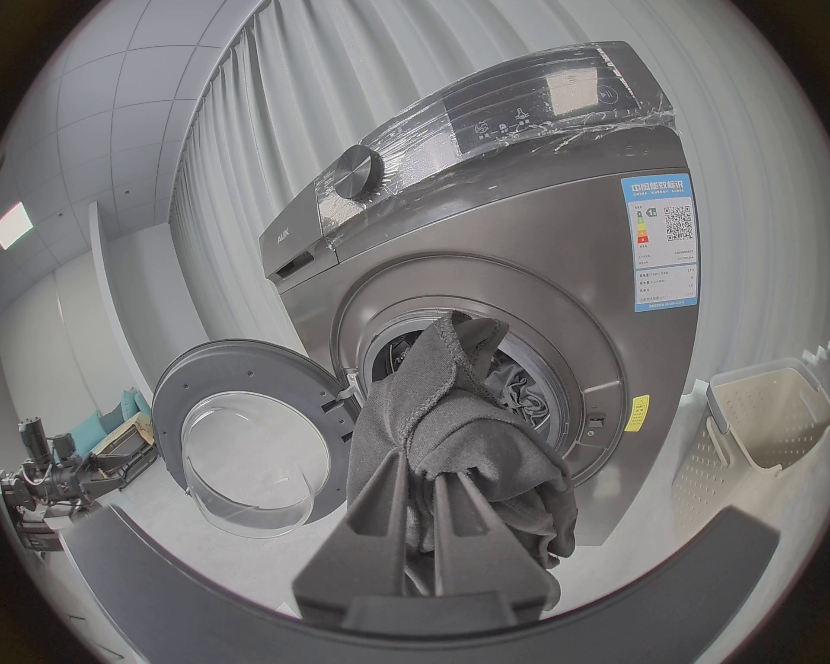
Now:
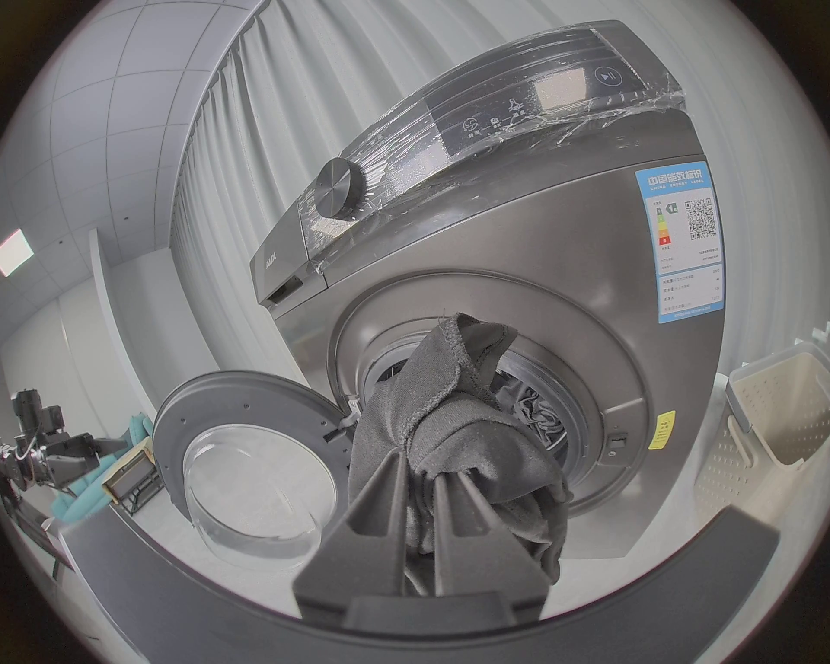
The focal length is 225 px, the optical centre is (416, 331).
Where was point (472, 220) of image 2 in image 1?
[476, 210]
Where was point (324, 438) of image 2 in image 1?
[322, 408]
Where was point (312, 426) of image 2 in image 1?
[311, 395]
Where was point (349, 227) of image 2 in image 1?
[365, 208]
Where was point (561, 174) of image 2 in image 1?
[555, 177]
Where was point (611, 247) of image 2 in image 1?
[595, 242]
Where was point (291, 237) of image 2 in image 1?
[306, 215]
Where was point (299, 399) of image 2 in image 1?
[301, 369]
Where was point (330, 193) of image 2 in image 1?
[350, 176]
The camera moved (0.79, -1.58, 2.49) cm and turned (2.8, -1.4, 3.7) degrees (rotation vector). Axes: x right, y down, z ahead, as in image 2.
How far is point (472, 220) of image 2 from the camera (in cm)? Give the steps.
Same point in image 1: (476, 210)
Lens distortion: too large to triangulate
Depth by eye ≈ 15.8 cm
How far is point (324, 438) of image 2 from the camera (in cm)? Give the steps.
Same point in image 1: (322, 408)
Lens distortion: too large to triangulate
Depth by eye ≈ 34.8 cm
